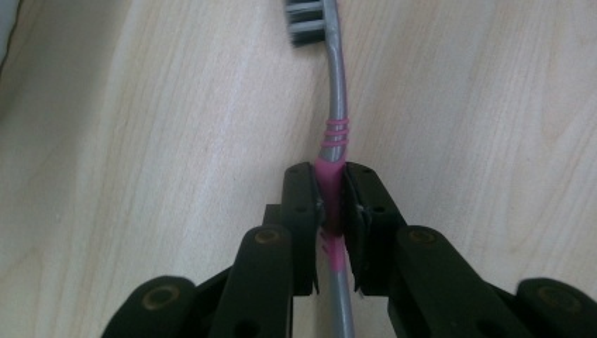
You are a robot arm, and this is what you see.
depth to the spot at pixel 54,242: 11.0 cm
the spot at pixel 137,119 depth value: 11.0 cm
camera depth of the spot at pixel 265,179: 11.3 cm
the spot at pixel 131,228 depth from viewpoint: 11.2 cm
